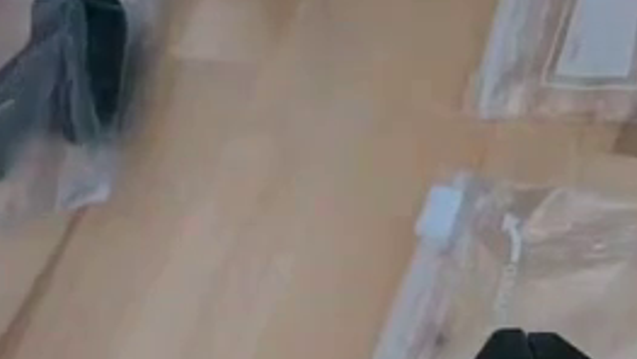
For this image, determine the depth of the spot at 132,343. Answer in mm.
The spot at 132,343 sits about 236 mm away.
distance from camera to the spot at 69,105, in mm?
Looks like 288 mm.
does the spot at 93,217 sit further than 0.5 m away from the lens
No
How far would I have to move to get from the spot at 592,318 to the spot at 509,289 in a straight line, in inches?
I'd say 0.9 in.
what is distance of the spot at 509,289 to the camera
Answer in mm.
It's about 190 mm away.
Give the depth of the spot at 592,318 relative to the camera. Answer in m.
The camera is 0.176 m from the spot at 592,318.
